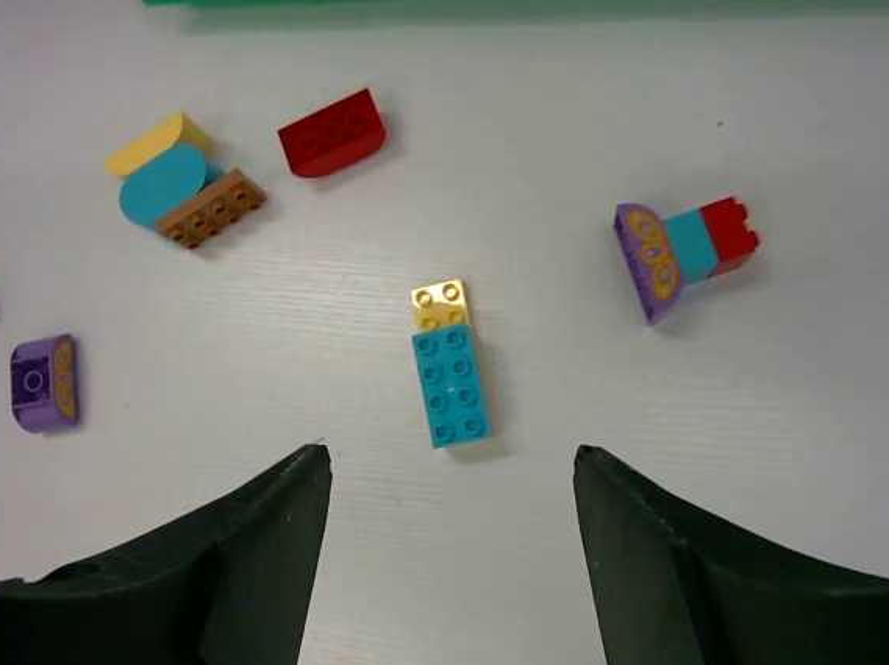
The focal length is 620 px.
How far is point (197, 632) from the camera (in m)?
0.078
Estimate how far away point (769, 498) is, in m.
0.320
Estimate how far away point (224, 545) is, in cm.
8.7
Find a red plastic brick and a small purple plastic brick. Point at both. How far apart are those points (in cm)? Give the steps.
Red plastic brick: pixel (341, 133), depth ≈ 37.3 cm
Small purple plastic brick: pixel (42, 366), depth ≈ 39.3 cm
Difference across the image ≈ 24.2 cm
Depth difference = 39.3 − 37.3 = 2.0 cm
Straight-line distance = √(difference across the image² + depth difference²) = √(24.2² + 2.0²) = 24.3 cm
